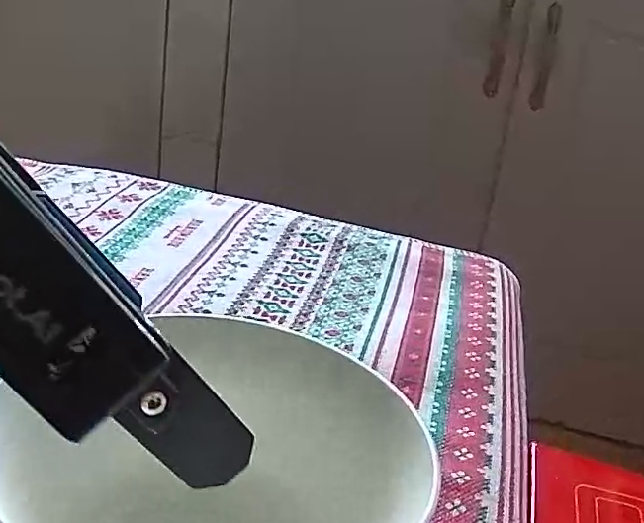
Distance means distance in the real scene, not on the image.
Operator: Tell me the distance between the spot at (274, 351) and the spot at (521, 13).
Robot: Approx. 32.2 inches.
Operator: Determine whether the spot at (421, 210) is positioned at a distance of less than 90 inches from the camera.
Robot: Yes.
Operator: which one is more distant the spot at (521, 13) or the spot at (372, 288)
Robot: The spot at (521, 13).
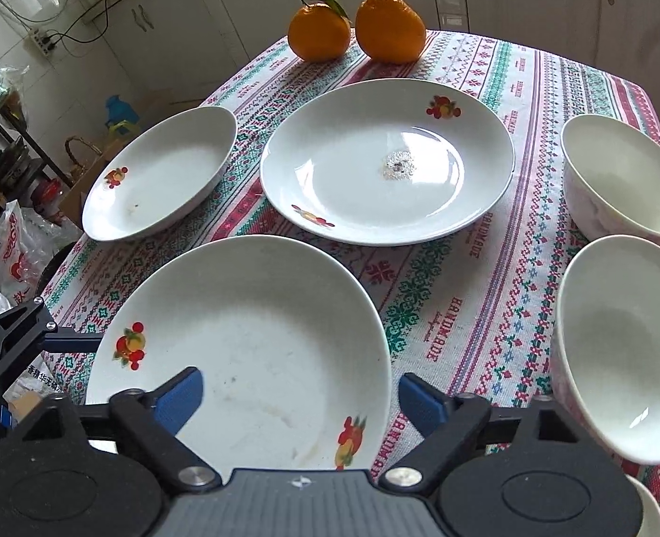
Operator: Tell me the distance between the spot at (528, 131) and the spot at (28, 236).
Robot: Approx. 52.4 inches.
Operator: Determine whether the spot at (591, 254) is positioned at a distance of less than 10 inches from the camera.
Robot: Yes.
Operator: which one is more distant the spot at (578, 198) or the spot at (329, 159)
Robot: The spot at (329, 159).
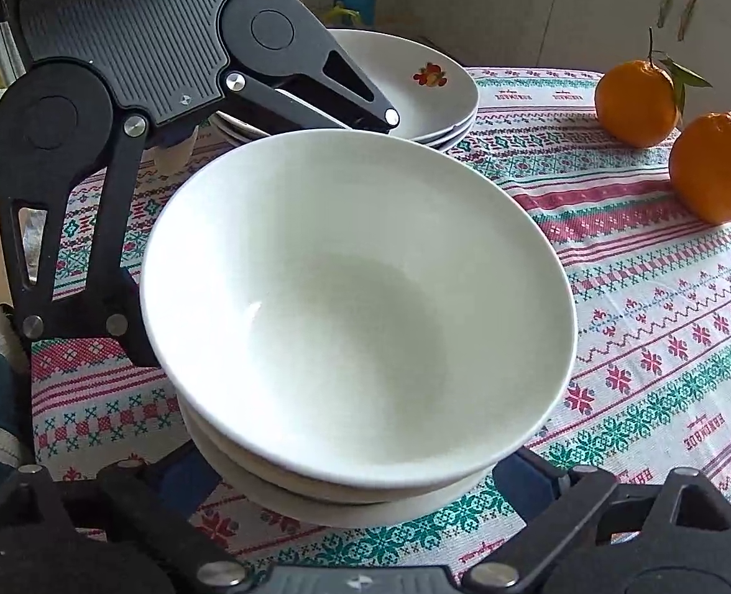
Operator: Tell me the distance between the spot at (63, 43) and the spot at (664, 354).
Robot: Approx. 12.2 inches.
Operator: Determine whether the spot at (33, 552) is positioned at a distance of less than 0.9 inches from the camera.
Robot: No.
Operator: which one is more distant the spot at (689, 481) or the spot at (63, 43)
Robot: The spot at (63, 43).
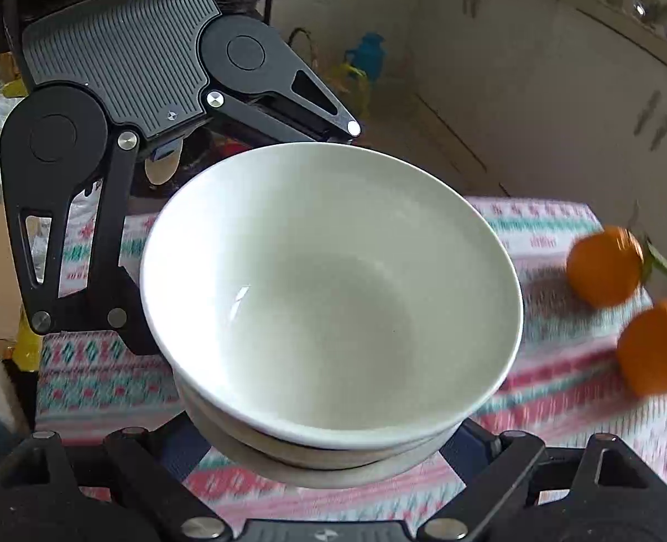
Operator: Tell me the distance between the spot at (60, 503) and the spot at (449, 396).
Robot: Approx. 3.6 inches.
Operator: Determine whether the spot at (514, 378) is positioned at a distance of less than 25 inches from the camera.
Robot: Yes.
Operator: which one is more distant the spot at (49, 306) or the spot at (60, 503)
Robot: The spot at (49, 306).
